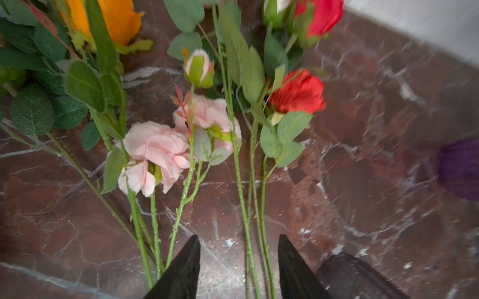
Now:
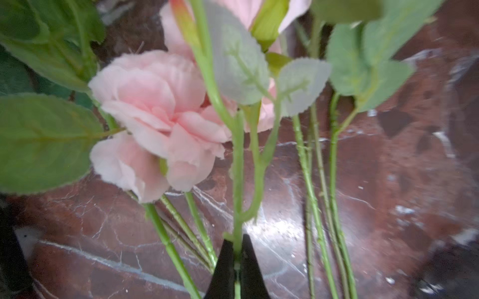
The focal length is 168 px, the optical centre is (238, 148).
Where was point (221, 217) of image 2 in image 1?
[184, 234]
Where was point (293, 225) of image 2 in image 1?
[237, 242]
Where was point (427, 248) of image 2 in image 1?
[319, 258]
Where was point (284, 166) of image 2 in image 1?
[234, 197]
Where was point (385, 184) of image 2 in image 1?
[294, 213]
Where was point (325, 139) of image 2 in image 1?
[259, 181]
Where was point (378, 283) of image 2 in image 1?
hidden
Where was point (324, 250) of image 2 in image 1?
[255, 260]
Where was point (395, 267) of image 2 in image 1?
hidden
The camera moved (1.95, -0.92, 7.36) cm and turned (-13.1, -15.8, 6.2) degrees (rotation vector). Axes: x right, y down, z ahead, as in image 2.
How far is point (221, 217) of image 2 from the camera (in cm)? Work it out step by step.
Same point in image 1: (184, 234)
Lens distortion: small, but non-square pixels can throw off triangulation
Estimated depth ~ 15.9 cm
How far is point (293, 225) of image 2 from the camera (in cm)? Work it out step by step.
Same point in image 1: (237, 242)
Lens distortion: small, but non-square pixels can throw off triangulation
Estimated depth ~ 15.9 cm
